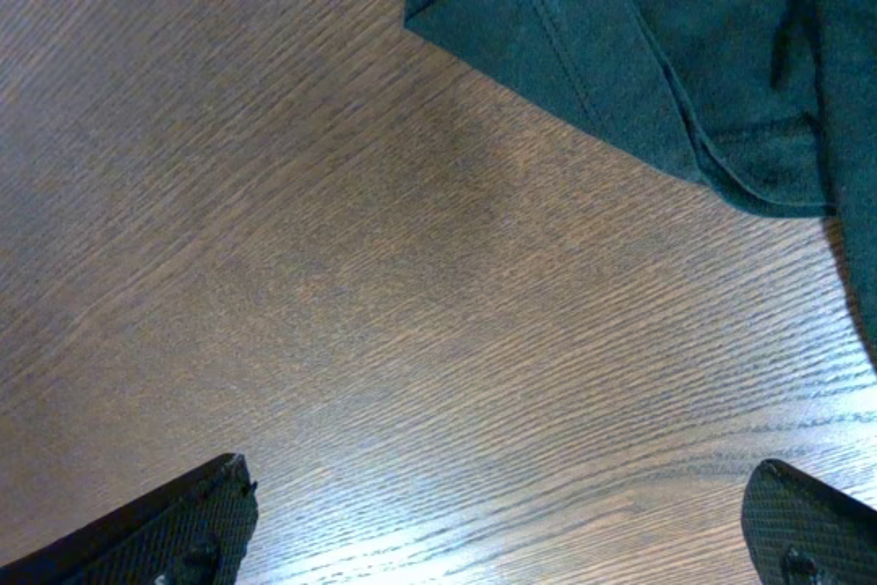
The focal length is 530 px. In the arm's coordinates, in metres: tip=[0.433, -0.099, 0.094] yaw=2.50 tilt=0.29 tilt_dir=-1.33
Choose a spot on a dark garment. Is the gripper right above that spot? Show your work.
Dark garment: pixel (833, 106)
Where the gripper would land: (564, 322)
Error right in the picture ~ 0.075 m
Error up in the picture ~ 0.071 m
Picture right, in the arm's axes = (cos(yaw), sin(yaw)) = (cos(2.50), sin(2.50)) = (-0.801, 0.598)
Picture up, in the arm's axes = (-sin(yaw), cos(yaw)) = (-0.598, -0.801)
Move = error right * picture right + error up * picture up = 0.075 * (-0.801, 0.598) + 0.071 * (-0.598, -0.801) = (-0.103, -0.012) m
New position = tip + move = (0.433, -0.099) + (-0.103, -0.012) = (0.330, -0.111) m
Length of the move = sqrt((-0.103)**2 + (-0.012)**2) = 0.104 m
Lined up (within 0.02 m)? 0.104 >= 0.02, so no
